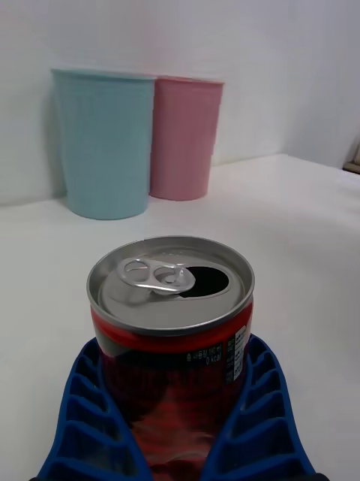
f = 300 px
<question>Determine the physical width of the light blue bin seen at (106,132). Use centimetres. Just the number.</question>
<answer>14.4</answer>
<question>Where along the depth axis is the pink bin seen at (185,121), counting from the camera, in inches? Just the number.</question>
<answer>21.2</answer>
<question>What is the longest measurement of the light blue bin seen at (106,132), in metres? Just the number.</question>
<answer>0.225</answer>
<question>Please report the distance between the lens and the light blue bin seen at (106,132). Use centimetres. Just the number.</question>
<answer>44.5</answer>
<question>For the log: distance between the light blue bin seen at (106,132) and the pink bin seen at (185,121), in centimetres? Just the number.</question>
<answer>16.3</answer>
